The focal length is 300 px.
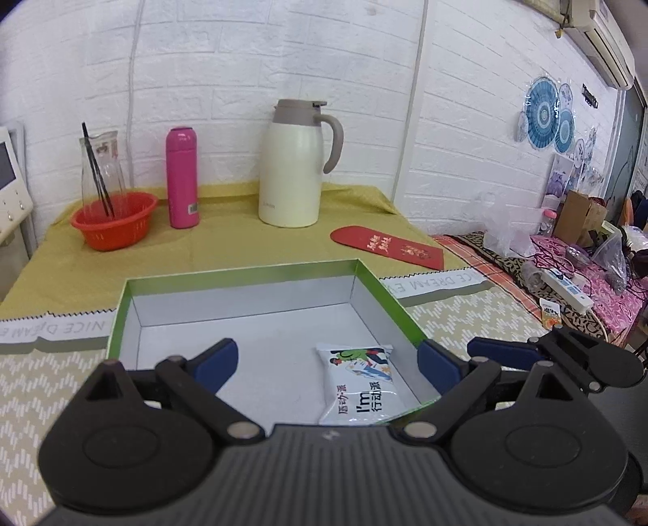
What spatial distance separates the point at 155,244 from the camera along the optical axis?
478mm

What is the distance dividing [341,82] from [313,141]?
0.203m

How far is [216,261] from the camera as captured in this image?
1.523ft

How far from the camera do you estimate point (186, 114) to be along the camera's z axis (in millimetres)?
513

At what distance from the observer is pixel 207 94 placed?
50.9 centimetres

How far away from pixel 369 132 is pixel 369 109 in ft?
0.195

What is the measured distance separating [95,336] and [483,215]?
3.663 feet

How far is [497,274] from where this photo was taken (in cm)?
72.6

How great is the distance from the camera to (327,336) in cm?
34.7

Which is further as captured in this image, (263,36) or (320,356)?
(263,36)

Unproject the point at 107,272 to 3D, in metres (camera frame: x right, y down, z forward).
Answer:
(-0.362, 0.005, 0.383)

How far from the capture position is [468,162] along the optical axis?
2.828ft

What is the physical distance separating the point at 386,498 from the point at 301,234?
56.6 centimetres

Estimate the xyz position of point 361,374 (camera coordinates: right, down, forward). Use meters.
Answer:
(0.025, 0.098, 0.269)

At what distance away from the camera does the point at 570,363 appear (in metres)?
0.134

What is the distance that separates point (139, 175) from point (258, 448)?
2.212 ft

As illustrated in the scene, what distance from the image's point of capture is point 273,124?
0.535 metres

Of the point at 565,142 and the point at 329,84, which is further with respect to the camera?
the point at 565,142

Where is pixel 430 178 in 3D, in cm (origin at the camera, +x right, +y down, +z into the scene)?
(28.7, -26.9, 83.7)

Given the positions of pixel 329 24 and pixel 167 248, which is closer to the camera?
pixel 167 248

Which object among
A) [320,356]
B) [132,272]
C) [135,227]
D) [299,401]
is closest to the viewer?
[299,401]

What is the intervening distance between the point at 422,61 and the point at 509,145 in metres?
0.490

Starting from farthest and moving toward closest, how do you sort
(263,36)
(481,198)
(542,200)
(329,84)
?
(542,200) → (481,198) → (329,84) → (263,36)
